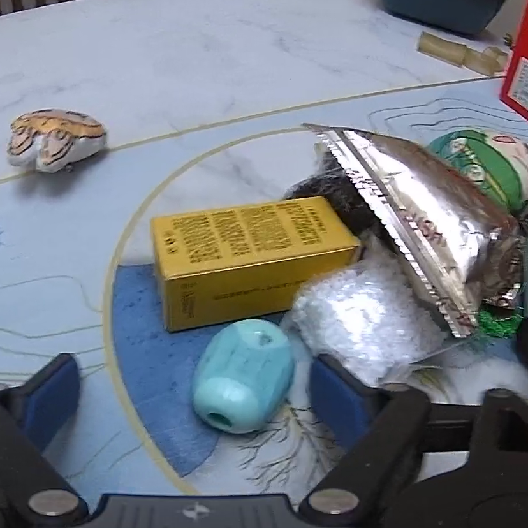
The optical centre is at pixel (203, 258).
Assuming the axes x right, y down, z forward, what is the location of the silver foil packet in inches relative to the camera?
3.6, 0.0, 5.8

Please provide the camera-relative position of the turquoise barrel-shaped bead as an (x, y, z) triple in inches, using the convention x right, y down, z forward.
0.6, 1.4, 5.6

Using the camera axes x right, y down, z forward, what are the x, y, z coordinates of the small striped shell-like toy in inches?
-2.7, -2.0, 8.6

